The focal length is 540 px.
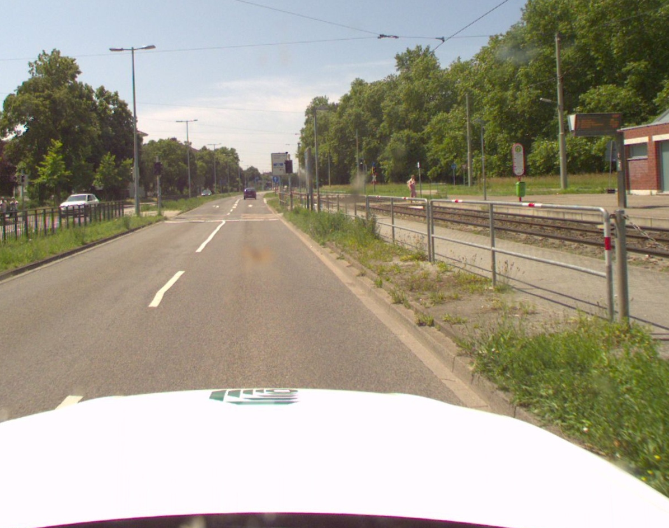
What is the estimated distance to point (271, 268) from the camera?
1014 centimetres

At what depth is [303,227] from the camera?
1745 cm

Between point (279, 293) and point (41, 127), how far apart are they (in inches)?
2077

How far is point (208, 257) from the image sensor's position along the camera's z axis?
37.7 feet

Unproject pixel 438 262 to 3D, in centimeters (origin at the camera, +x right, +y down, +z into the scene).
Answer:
(146, -6, 849)

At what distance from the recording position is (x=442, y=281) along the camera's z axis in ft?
23.3

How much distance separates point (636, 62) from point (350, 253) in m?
54.3

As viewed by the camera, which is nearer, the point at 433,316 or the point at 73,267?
the point at 433,316

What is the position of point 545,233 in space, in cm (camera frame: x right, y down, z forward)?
(490, -80, 1403)

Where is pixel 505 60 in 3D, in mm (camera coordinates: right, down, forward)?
(20586, -24924, 68537)

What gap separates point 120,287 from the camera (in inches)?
319

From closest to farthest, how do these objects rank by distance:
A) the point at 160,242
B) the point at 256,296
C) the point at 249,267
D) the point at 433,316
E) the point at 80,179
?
the point at 433,316 → the point at 256,296 → the point at 249,267 → the point at 160,242 → the point at 80,179

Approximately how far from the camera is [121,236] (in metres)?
16.8

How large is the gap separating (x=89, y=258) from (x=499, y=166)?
64.0 meters

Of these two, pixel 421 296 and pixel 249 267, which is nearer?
pixel 421 296

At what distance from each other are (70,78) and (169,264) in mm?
56759

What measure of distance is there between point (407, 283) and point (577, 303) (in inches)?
77.0

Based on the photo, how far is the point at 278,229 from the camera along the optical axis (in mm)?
19104

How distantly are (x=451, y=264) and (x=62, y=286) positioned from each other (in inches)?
232

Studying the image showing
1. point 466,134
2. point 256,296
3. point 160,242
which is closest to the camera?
point 256,296

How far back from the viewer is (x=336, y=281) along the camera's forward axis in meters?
8.69

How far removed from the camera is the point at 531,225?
17.6m

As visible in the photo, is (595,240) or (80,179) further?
(80,179)
